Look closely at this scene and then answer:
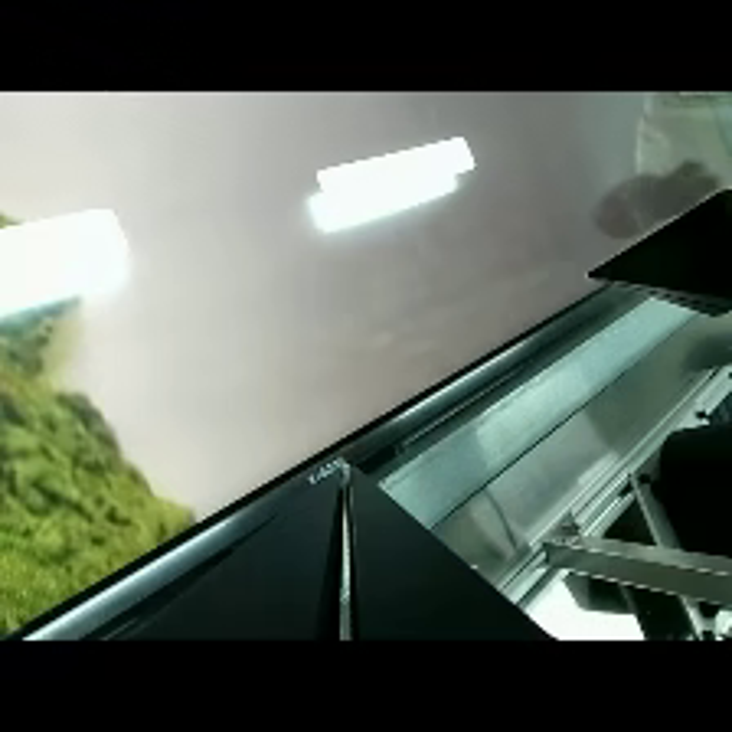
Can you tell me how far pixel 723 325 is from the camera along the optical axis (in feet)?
2.56

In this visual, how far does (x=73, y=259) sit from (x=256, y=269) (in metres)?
0.10

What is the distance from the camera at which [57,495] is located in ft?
1.01

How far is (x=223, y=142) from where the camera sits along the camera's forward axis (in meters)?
0.40

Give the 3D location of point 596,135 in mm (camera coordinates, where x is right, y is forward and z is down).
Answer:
(224, 689, -213)

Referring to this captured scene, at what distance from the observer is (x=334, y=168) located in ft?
1.49

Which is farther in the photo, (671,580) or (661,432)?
(661,432)

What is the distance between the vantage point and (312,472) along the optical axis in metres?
0.40

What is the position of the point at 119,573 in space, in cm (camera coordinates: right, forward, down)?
(-9.0, 31.8, 7.9)

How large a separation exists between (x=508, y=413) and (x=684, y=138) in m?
0.49

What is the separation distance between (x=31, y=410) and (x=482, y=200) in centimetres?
36.2

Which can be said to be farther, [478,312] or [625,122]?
[625,122]

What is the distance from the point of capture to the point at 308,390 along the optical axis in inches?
15.96

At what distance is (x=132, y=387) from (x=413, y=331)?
0.20 m

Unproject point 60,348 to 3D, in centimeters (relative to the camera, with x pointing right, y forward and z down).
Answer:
(-11.5, 32.1, -1.2)

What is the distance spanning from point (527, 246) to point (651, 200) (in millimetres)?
240

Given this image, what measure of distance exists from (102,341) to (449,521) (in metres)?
0.23

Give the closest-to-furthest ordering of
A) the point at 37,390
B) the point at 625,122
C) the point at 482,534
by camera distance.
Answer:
1. the point at 37,390
2. the point at 482,534
3. the point at 625,122

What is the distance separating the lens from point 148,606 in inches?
12.70

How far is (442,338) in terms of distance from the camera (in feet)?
1.62

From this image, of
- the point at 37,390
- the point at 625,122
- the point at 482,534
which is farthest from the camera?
the point at 625,122

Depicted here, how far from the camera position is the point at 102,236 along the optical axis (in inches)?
13.54

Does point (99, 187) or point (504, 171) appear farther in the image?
point (504, 171)
